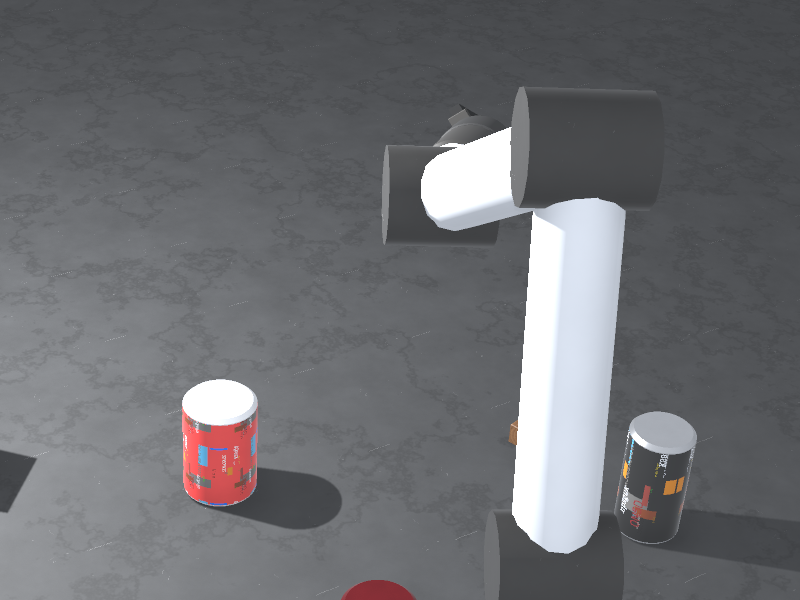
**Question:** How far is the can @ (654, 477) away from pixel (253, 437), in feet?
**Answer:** 1.3 feet.

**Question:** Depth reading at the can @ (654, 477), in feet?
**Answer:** 4.8 feet.

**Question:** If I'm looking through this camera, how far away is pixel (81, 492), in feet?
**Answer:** 5.0 feet.

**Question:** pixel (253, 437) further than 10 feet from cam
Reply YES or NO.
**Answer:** NO.

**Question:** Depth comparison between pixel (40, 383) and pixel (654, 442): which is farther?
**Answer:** Pixel (40, 383).

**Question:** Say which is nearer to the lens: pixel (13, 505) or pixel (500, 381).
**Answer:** Pixel (13, 505).

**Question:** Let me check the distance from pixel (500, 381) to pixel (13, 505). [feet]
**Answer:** 1.8 feet.

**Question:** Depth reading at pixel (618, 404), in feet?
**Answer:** 5.6 feet.

